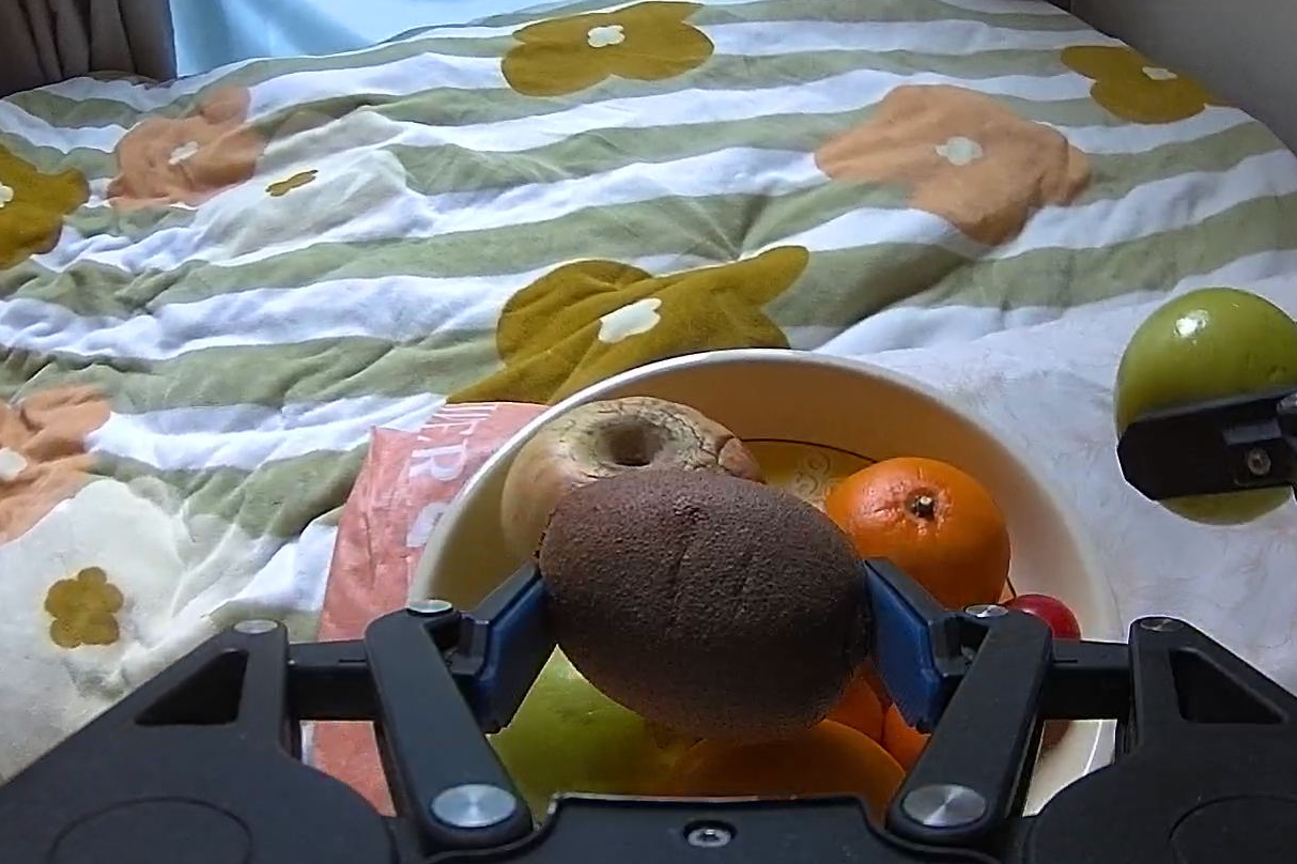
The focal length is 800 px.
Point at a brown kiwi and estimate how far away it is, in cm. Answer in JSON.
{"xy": [705, 603], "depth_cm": 12.2}
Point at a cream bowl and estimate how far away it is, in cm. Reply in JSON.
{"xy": [1024, 510], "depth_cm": 23.1}
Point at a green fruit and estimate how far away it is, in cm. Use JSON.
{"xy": [576, 739], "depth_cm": 16.7}
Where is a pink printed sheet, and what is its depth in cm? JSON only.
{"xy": [396, 498], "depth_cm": 26.8}
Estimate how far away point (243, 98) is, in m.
0.89
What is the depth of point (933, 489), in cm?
21.1
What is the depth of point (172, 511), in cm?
51.4
